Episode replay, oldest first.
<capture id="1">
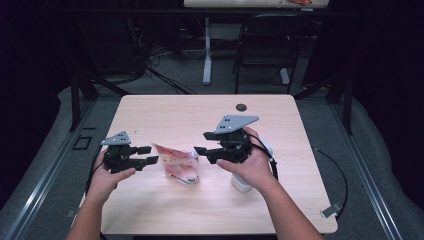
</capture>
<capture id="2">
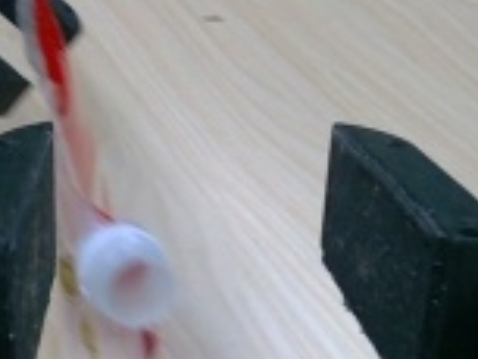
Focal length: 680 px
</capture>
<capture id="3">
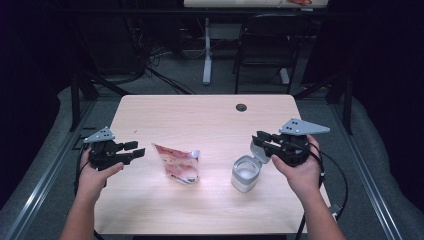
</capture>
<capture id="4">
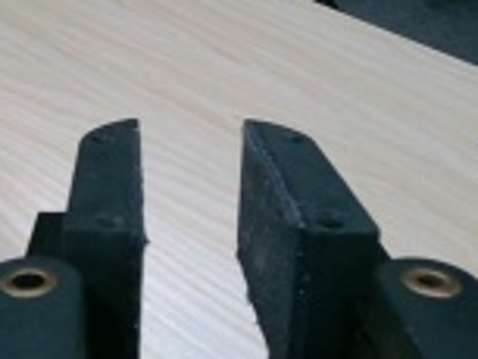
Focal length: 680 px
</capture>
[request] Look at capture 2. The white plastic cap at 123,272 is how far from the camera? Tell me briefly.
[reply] Measured from the camera, the white plastic cap at 123,272 is 15.6 centimeters away.
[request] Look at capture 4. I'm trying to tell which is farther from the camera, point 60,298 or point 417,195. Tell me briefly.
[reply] Of point 60,298 and point 417,195, the one farther from the camera is point 417,195.
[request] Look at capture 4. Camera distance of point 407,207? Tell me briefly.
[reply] Point 407,207 lies at roughly 44.0 centimeters from the camera.
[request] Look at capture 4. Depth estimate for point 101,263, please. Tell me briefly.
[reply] The z-distance from the camera to point 101,263 is 7.5 centimeters.
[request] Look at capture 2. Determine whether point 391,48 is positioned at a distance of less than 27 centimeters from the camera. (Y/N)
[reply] N.
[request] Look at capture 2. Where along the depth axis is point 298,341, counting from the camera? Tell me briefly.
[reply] Point 298,341 appears at a camera distance of 35.9 centimeters.
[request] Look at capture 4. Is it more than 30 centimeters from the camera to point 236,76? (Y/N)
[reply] Y.
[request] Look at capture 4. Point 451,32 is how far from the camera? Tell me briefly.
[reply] The depth of point 451,32 is 166.3 centimeters.
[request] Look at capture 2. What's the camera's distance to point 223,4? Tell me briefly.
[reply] Point 223,4 is at a depth of 53.1 centimeters.
